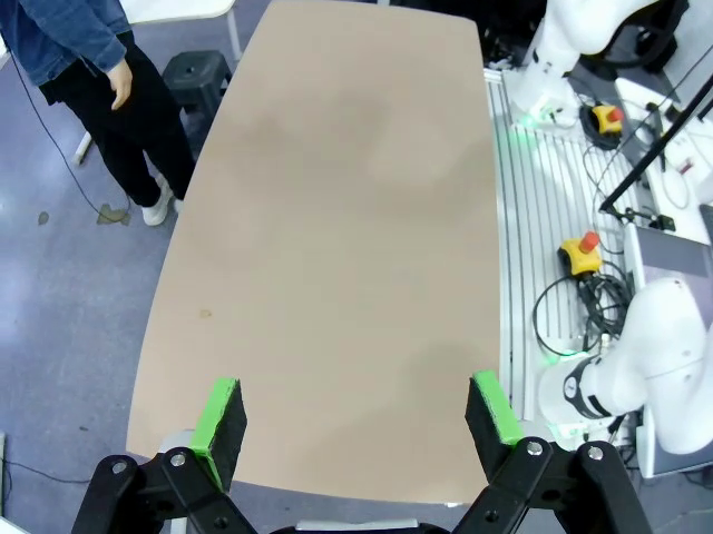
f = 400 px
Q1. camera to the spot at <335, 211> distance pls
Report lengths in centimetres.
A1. 72.2 cm

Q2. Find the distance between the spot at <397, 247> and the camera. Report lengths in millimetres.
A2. 703 mm

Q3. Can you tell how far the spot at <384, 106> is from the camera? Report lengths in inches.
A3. 32.5 in

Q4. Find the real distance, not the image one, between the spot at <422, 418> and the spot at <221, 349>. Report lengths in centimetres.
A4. 33.9 cm

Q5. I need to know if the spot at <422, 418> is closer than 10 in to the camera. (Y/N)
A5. N

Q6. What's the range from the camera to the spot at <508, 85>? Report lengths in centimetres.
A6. 105.4 cm

